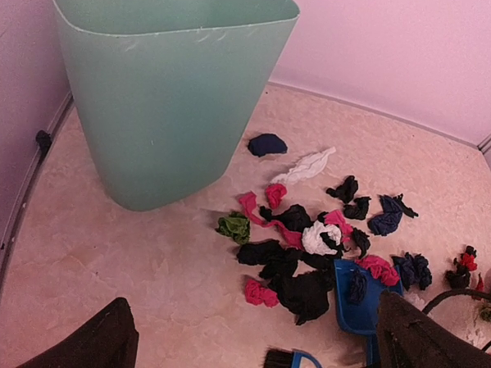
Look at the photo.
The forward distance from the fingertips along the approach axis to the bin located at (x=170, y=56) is 123 millimetres.
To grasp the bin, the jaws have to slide left.
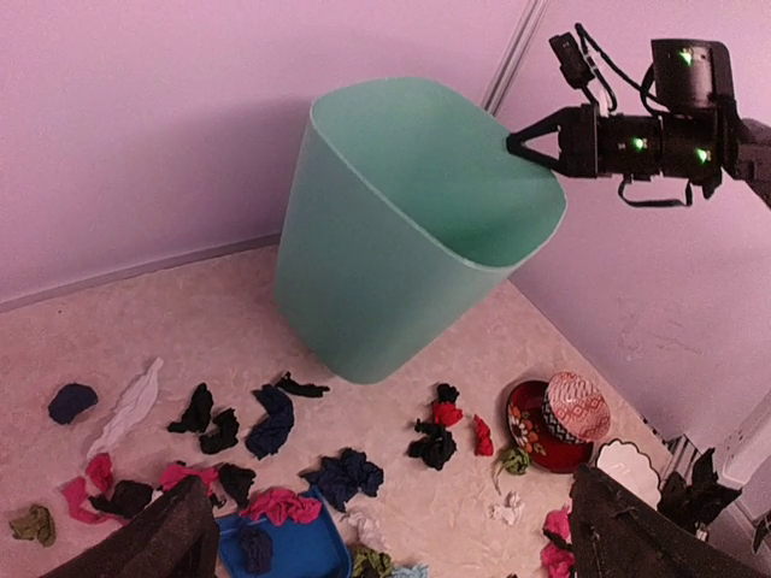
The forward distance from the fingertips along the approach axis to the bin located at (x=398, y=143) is 411 millimetres.
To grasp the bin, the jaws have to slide right.
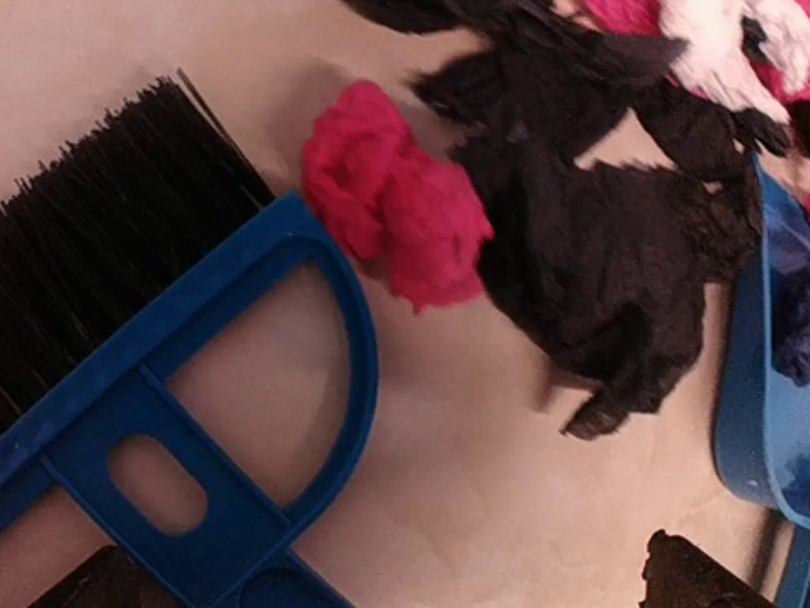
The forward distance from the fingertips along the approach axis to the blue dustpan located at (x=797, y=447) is 64 millimetres.
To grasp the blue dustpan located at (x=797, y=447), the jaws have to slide right.
